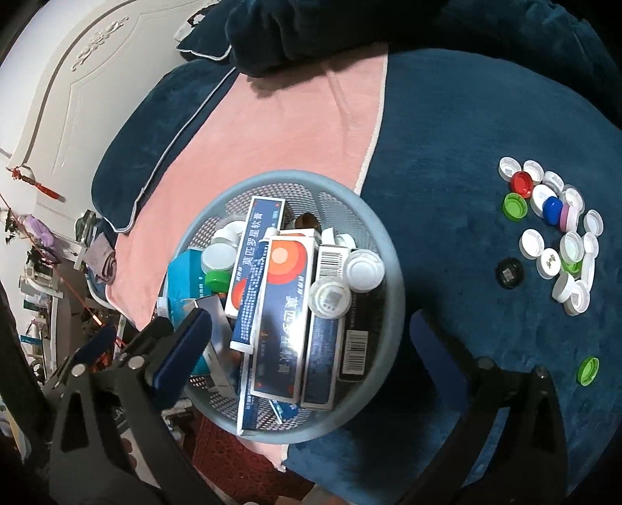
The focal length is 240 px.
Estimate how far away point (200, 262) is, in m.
0.223
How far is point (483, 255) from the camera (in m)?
0.188
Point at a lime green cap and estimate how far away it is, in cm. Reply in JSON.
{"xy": [510, 204], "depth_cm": 18.0}
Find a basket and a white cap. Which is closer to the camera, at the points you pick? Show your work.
Basket: pixel (307, 192), depth: about 22.4 cm
White cap: pixel (364, 267), depth: about 16.3 cm
Depths: 16.3 < 22.4
Closer: white cap
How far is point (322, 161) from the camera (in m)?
0.309
